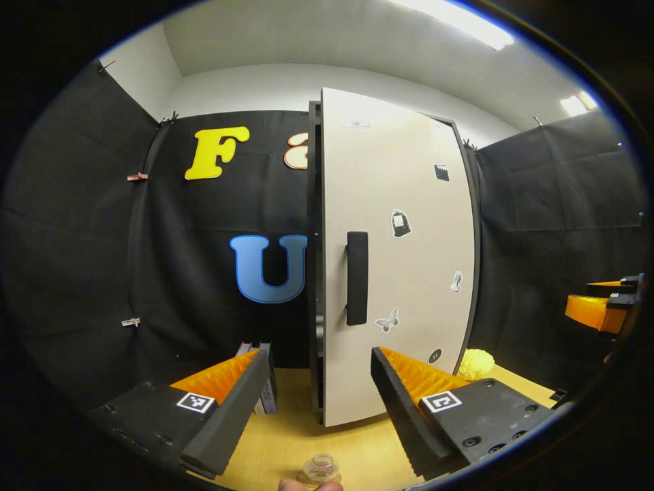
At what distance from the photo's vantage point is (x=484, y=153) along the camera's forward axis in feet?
3.294

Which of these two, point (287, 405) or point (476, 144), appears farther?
point (476, 144)

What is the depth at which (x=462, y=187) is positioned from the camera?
0.443 meters

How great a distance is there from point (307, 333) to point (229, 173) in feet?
2.758

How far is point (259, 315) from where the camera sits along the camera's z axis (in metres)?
0.808

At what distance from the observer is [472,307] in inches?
18.34

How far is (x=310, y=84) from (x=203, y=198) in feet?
3.147

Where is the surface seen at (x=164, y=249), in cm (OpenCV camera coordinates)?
(-67.8, 1.9, 72.9)

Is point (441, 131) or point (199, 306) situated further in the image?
point (199, 306)

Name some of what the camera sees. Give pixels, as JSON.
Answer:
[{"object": "black handle", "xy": [357, 278]}, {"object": "wooden table", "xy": [293, 436]}, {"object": "small clear glass bottle", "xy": [320, 469]}]

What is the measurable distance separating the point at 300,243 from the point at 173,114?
3.647 feet

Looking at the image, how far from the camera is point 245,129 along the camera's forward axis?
0.864 metres

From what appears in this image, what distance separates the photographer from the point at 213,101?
2.771 feet

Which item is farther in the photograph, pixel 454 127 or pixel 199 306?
pixel 199 306

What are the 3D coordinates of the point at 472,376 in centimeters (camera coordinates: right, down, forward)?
(54.8, 54.3, 52.9)

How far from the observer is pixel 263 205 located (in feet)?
2.786

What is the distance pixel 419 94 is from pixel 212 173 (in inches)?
56.62

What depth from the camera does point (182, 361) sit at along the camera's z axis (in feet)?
2.364
